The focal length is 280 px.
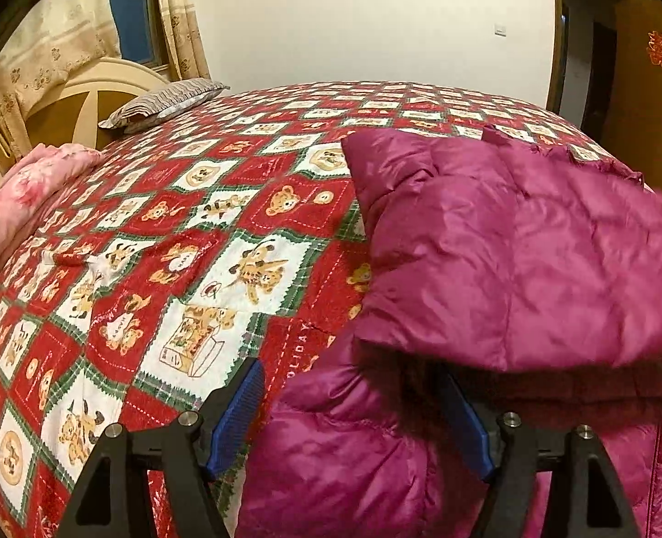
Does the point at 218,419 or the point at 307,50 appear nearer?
the point at 218,419

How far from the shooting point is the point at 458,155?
12.8cm

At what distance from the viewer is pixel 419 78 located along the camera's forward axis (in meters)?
1.50

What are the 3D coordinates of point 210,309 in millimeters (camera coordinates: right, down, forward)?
(-76, 25, 166)

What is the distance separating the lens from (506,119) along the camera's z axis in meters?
0.47

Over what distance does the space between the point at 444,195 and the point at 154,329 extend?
0.19m

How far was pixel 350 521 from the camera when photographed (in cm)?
6.8

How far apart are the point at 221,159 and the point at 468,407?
1.323 ft

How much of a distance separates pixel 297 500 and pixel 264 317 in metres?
0.10

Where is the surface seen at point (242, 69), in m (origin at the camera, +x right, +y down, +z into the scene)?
(-0.662, -1.463, 1.609)

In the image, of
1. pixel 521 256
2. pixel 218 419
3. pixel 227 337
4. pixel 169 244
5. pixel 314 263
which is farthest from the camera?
pixel 169 244

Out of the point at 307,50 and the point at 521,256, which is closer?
the point at 521,256

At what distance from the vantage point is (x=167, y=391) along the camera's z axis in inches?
4.93

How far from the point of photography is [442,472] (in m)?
0.08

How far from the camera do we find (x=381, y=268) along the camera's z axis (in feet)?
0.36

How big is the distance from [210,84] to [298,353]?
149.6cm

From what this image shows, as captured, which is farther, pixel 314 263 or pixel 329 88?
pixel 329 88

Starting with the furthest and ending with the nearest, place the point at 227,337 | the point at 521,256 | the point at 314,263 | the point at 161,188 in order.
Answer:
the point at 161,188 > the point at 314,263 > the point at 227,337 > the point at 521,256

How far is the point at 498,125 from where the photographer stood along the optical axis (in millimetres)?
421

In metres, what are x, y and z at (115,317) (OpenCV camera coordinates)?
(-0.170, 0.035, 0.172)

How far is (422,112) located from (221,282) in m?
0.49

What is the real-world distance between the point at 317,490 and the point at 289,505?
0.01 meters

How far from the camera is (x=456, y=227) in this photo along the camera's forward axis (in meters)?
0.10
